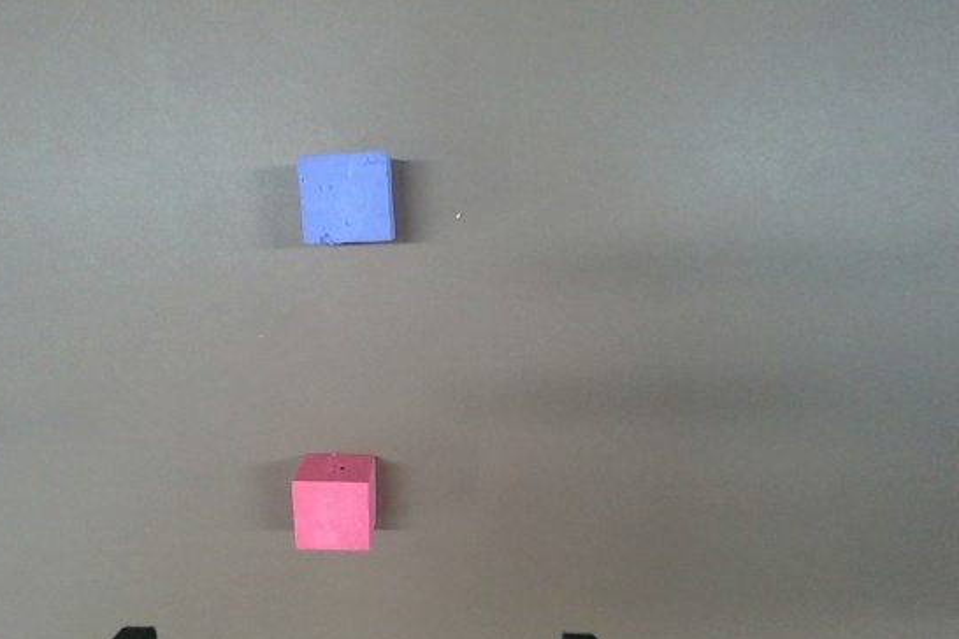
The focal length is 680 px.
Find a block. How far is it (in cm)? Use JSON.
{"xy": [345, 186], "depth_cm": 46.4}
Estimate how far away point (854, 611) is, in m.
0.61
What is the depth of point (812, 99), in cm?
48.7
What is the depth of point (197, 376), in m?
0.57
